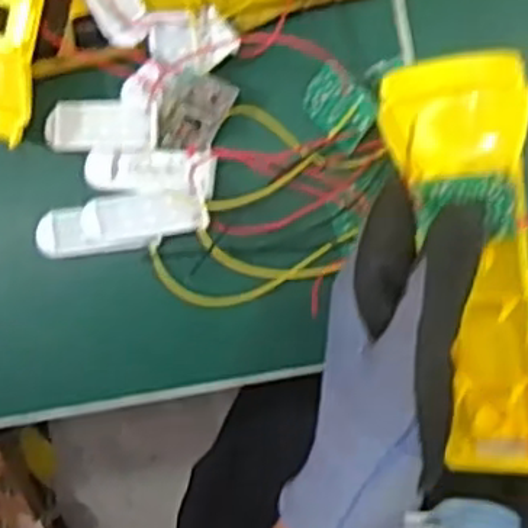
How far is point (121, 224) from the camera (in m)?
0.39
